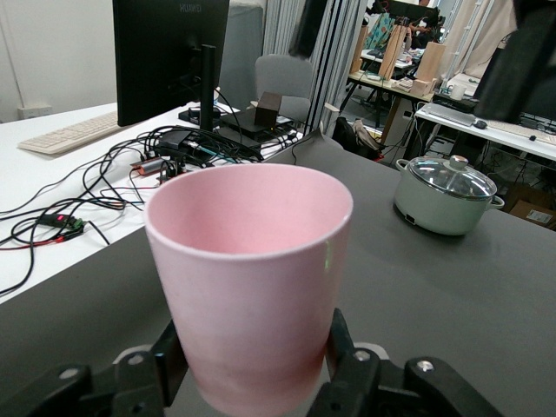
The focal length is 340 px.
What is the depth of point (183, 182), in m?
0.126
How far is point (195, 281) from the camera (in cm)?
9.2
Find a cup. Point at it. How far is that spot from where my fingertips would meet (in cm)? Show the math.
Where the fingertips would meet: at (259, 339), depth ≈ 16.4 cm
Cup: at (248, 238), depth ≈ 15.2 cm
Forward = object depth - fingertip depth = 15.2 - 16.4 = -1.2 cm
Right of the fingertips ≈ -0.4 cm
Down from the fingertips ≈ -5.0 cm
Distance = √(forward² + right² + down²) = √((-1.2)² + (-0.4)² + (-5.0)²) = 5.2 cm
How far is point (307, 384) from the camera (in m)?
0.124
